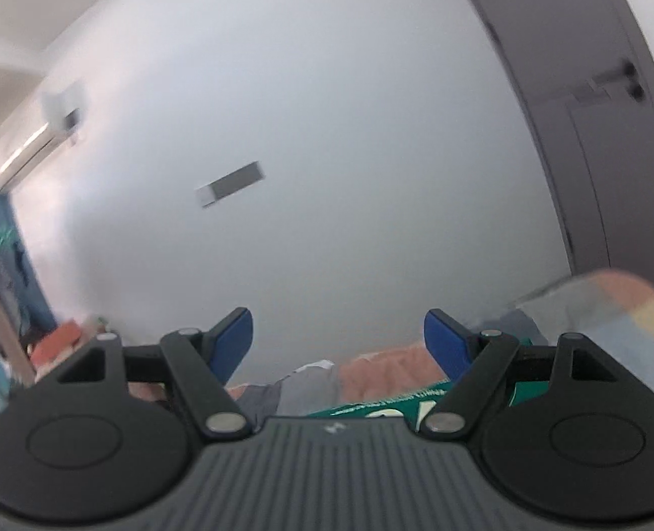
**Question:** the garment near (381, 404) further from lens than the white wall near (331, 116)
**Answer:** no

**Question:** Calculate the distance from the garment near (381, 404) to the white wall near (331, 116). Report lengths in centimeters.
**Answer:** They're about 143.2 cm apart.

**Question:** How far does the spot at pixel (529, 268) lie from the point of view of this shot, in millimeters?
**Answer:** Somewhere near 1726 mm.

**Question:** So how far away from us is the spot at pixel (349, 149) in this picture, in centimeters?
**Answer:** That's 165.7 cm.

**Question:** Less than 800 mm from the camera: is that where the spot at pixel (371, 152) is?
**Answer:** no

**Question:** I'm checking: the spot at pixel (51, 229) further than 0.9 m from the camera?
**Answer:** yes

